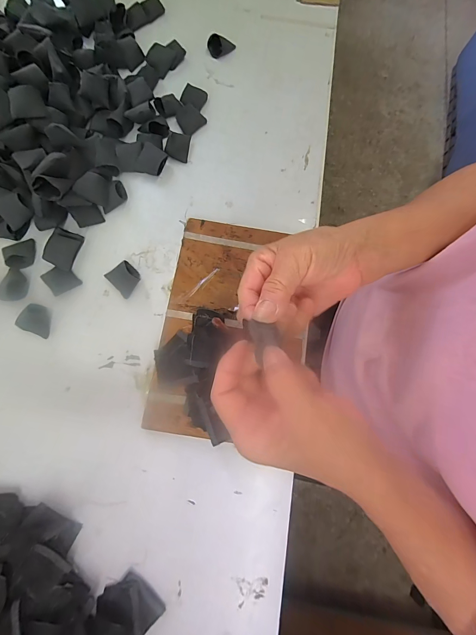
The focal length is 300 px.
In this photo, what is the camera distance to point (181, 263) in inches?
15.79

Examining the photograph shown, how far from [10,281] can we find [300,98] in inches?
19.95

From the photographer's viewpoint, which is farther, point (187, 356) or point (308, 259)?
point (187, 356)

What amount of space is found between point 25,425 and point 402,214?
47.2 cm

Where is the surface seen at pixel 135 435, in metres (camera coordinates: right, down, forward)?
(-0.124, 0.136, 0.394)

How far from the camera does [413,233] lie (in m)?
0.24

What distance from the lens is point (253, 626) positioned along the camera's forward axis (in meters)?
0.37

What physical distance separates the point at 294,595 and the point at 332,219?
1.25 m

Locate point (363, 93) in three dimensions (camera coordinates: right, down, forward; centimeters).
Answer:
(57.7, -104.1, 126.1)

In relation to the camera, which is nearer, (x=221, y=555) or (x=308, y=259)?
(x=308, y=259)

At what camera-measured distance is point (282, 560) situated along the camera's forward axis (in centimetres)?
37.8

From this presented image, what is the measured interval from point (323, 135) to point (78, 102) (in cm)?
37.0

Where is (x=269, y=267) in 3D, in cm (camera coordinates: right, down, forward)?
(2.5, -4.2, 23.2)

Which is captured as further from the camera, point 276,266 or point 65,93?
point 65,93

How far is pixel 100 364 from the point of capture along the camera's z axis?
0.40m

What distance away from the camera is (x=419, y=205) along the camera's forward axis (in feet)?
0.83

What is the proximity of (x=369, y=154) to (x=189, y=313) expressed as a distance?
4.293 ft

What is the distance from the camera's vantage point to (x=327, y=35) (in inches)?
18.04

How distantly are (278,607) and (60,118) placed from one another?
0.65 m

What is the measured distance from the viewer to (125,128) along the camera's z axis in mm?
412

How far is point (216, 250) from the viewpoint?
0.40 meters
